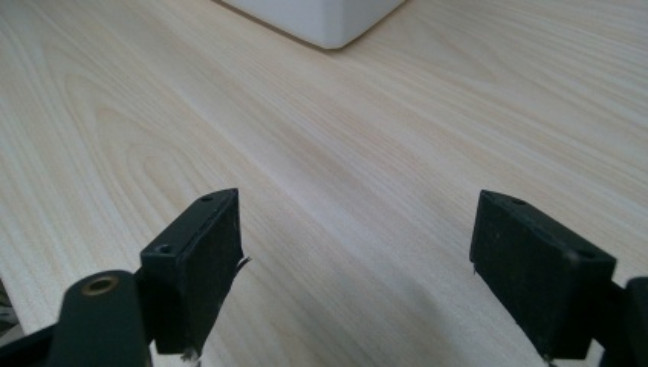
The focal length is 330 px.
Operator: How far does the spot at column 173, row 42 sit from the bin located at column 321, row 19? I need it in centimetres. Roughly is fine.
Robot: about 10 centimetres
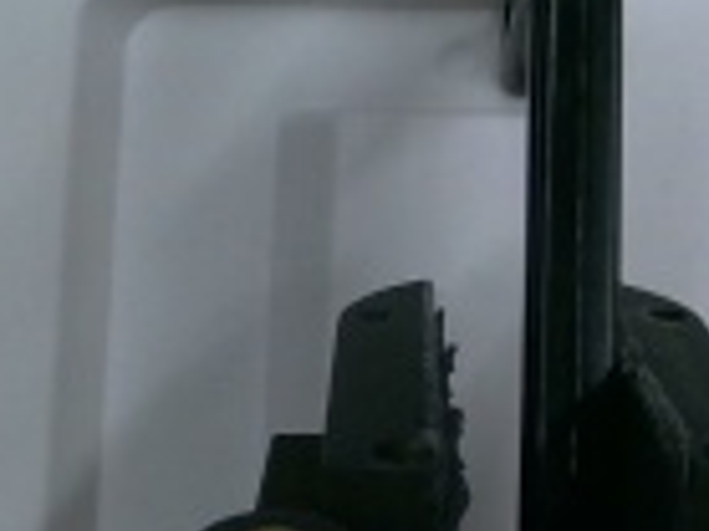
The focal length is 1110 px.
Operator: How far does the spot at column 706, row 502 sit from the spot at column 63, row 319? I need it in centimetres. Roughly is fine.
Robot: about 10 centimetres
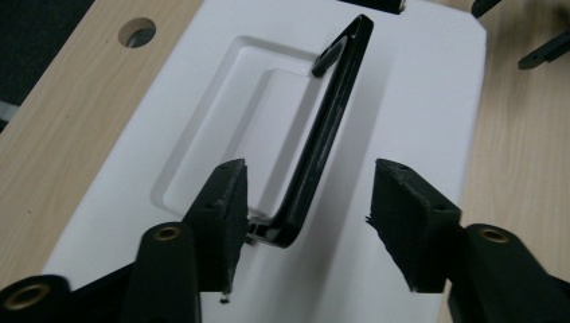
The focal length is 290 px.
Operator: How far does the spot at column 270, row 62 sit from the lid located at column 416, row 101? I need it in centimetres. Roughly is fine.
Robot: about 8 centimetres
